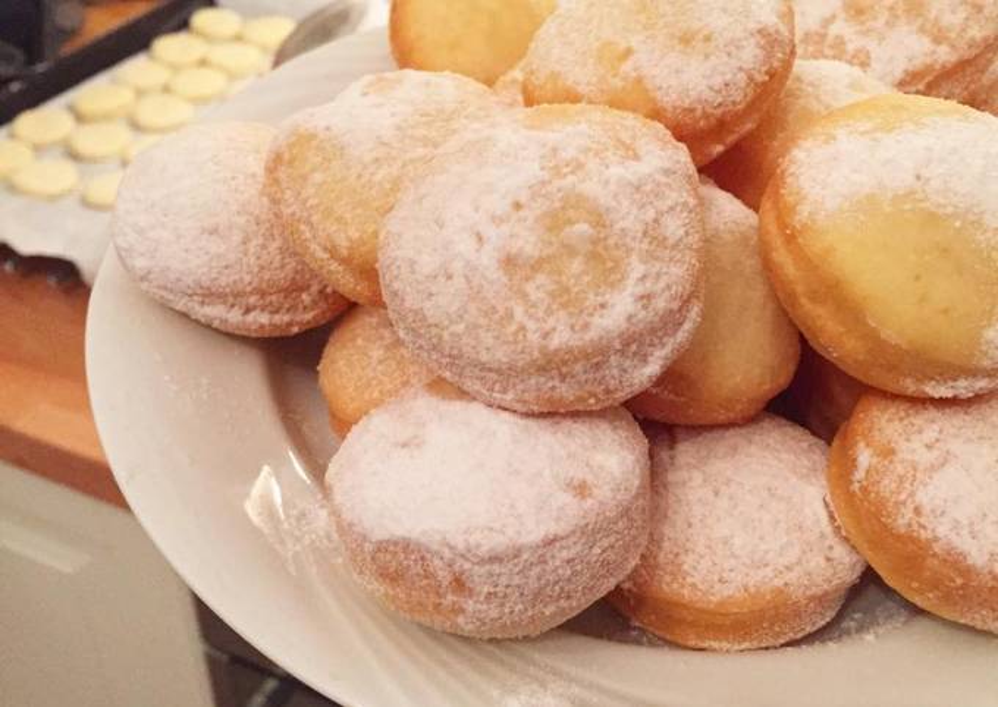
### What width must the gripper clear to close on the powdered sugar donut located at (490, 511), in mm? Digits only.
66

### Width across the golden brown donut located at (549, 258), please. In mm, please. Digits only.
69

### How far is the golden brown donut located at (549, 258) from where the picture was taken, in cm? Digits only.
34.5

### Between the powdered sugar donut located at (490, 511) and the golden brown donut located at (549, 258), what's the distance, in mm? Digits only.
54

